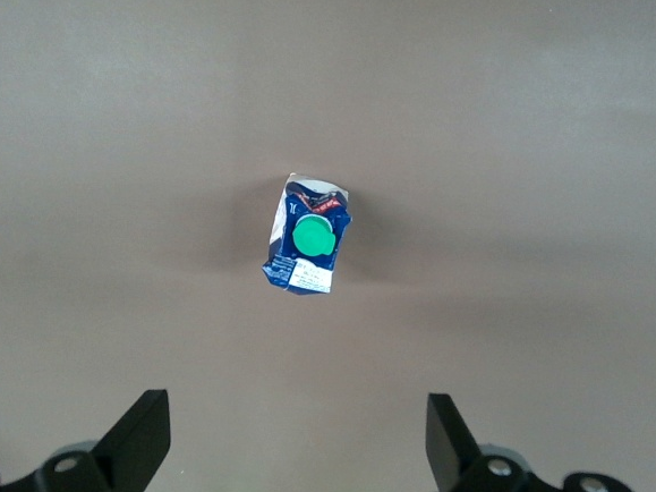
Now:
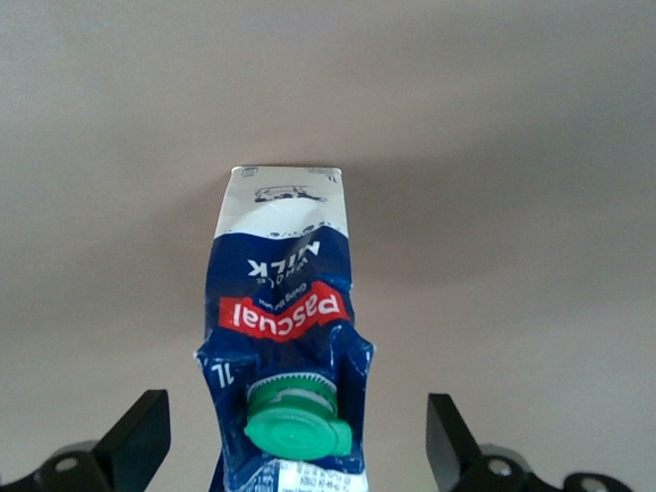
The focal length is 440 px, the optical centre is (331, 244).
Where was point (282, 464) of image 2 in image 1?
[298, 263]
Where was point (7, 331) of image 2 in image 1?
[117, 232]
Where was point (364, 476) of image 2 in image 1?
[331, 274]
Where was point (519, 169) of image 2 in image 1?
[445, 222]
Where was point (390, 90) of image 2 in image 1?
[385, 157]
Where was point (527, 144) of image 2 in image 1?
[452, 209]
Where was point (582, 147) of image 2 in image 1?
[482, 220]
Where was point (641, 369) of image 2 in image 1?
[508, 393]
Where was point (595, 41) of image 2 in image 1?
[493, 164]
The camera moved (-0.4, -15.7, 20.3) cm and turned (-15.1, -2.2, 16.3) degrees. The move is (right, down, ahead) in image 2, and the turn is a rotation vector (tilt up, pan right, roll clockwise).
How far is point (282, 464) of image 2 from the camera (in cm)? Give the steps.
Same point in image 1: (298, 263)
Lens distortion: small
Without the rotation = (298, 263) rotated by (15.1, 2.2, -16.3) degrees = (304, 153)
Shift in y = 153 - 464 = -311 px
Pixels from centre = 153 - 244 = -91 px
Depth = (focal length × move down - pixels from centre × move ahead) / shift = (440 × (-15.7) - (-91) × 20.3) / (-311) = (-6908 - (-1847.3)) / (-311) = -5060.7 / (-311) = 16.3 cm
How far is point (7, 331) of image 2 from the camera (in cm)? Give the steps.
Same point in image 1: (117, 232)
Lens distortion: small
Without the rotation = (117, 232) rotated by (15.1, 2.2, -16.3) degrees = (121, 175)
Shift in y = 175 - 331 = -156 px
Pixels from centre = 175 - 244 = -69 px
Depth = (focal length × move down - pixels from centre × move ahead) / shift = (440 × (-15.7) - (-69) × 20.3) / (-156) = (-6908 - (-1400.7)) / (-156) = -5507.3 / (-156) = 35.3 cm
